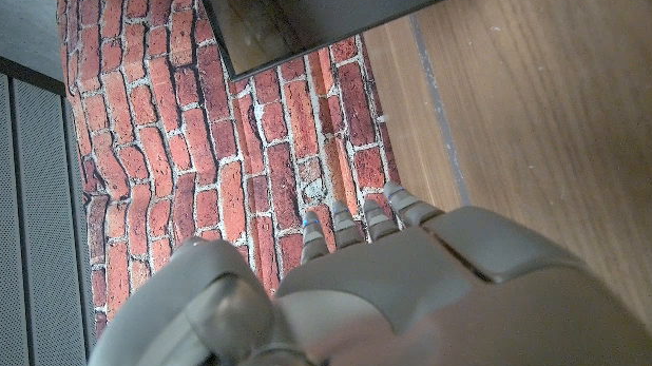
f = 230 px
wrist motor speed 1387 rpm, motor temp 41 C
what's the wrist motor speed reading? The wrist motor speed is 1387 rpm.
How far is the spot @ <293, 23> from me, looking through this camera, in millimetres? 182 mm
From where this photo was taken, how far away is pixel <254, 268>, in millimetres? 537 mm
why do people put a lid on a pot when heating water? It traps heat so the water boils faster.
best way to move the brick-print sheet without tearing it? grip gently, don't yank
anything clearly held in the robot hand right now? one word Nothing
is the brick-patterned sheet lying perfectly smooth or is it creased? It's creased, with visible ripples in it.
